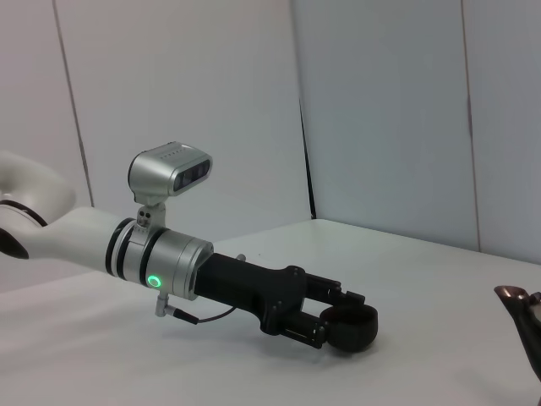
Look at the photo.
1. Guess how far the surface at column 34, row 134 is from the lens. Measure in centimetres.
Approximately 78.0 cm
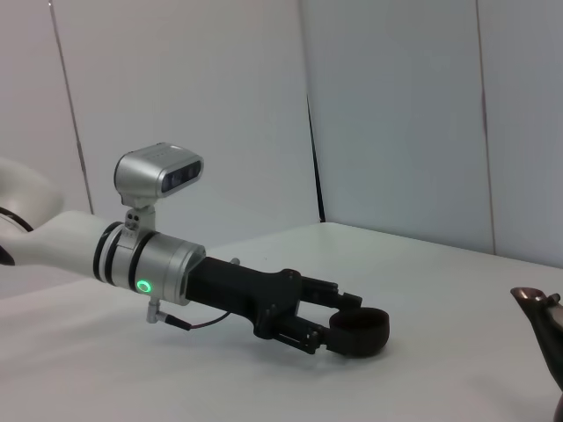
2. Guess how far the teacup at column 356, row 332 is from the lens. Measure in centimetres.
Approximately 44.2 cm
